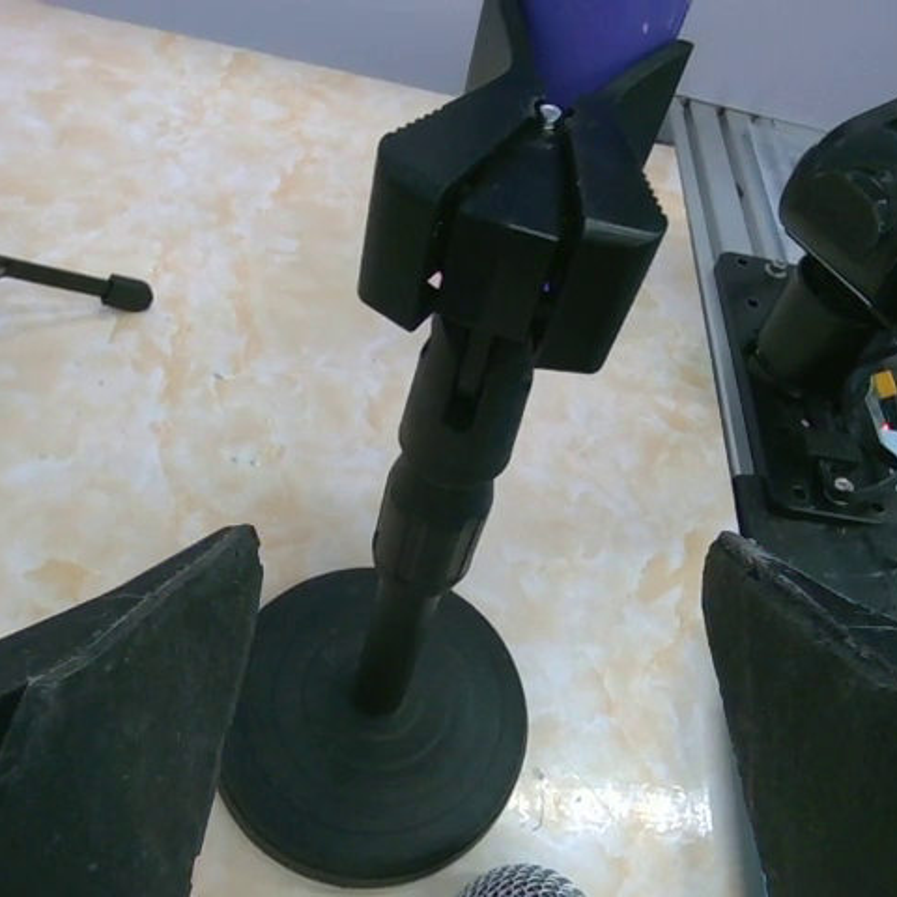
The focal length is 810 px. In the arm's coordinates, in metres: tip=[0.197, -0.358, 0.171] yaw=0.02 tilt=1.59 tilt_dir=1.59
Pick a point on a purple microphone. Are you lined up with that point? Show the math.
Purple microphone: at (595, 36)
Going straight down, the gripper lands at: (400, 809)
Error right in the picture ≈ 0.008 m
Error up in the picture ≈ 0.053 m
Picture right, in the arm's axes = (cos(yaw), sin(yaw)) = (cos(0.02), sin(0.02)) = (1.000, 0.020)
Picture up, in the arm's axes = (-sin(yaw), cos(yaw)) = (-0.020, 1.000)
Move = error right · picture right + error up · picture up = 0.008 · (1.000, 0.020) + 0.053 · (-0.020, 1.000) = (0.007, 0.053) m
Target = tip + move = (0.197, -0.358) + (0.007, 0.053) = (0.204, -0.305) m
Length of the move = √(0.007² + 0.053²) = 0.053 m
Lined up (within 0.02 m)? 0.053 ≥ 0.02, so no
